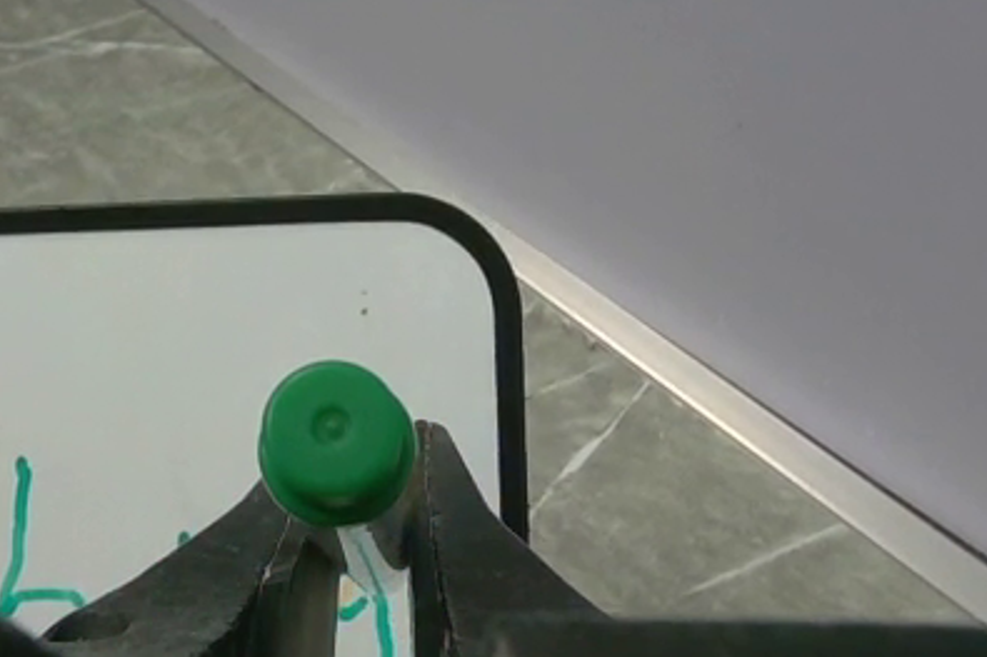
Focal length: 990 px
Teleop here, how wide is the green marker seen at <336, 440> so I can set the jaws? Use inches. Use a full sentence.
A grasp on the green marker seen at <336, 440> requires a jaw opening of about 0.6 inches.

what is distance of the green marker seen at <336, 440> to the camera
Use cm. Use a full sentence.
The green marker seen at <336, 440> is at a depth of 9.4 centimetres.

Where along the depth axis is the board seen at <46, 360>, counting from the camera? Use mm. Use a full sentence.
The board seen at <46, 360> lies at roughly 209 millimetres from the camera.

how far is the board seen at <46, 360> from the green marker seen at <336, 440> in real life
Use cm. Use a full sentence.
Taking depth into account, the green marker seen at <336, 440> and the board seen at <46, 360> are 13.5 centimetres apart.

